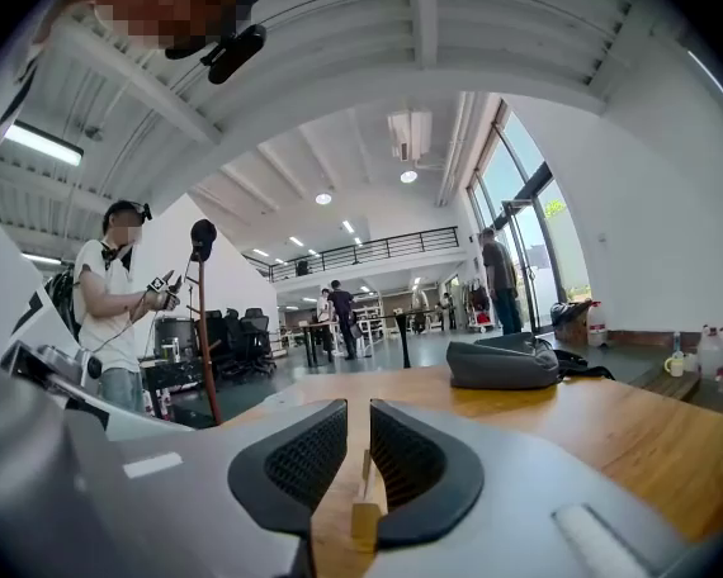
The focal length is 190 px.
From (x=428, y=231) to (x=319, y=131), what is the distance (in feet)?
13.574

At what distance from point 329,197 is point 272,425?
631.7cm

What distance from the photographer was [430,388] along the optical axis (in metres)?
0.504

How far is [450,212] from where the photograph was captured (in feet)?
19.056

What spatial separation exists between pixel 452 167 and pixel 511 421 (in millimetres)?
5845

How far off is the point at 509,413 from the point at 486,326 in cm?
446.6

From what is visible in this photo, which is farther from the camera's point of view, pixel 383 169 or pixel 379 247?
pixel 379 247

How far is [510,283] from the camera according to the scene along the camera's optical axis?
77.38 inches

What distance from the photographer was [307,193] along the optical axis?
5.510 metres

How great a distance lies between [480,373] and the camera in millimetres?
434

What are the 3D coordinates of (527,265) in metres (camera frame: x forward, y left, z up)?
(2.496, -2.597, 0.416)

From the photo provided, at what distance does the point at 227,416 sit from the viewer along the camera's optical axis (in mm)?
1240

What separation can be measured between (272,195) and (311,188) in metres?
1.206

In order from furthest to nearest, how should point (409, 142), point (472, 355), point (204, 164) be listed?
point (409, 142) > point (204, 164) > point (472, 355)

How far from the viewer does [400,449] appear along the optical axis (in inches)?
2.79

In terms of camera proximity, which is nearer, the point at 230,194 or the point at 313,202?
the point at 230,194

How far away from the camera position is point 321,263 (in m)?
6.223

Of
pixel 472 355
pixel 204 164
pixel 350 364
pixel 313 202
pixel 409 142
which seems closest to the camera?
pixel 472 355

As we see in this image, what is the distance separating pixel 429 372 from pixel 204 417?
1.810 metres

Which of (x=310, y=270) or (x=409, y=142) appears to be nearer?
(x=409, y=142)

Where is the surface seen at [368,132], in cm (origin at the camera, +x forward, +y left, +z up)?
(375.4, -16.6, 355.8)

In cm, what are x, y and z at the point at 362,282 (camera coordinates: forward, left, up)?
(617.1, -2.1, 22.4)

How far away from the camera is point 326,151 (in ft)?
13.718
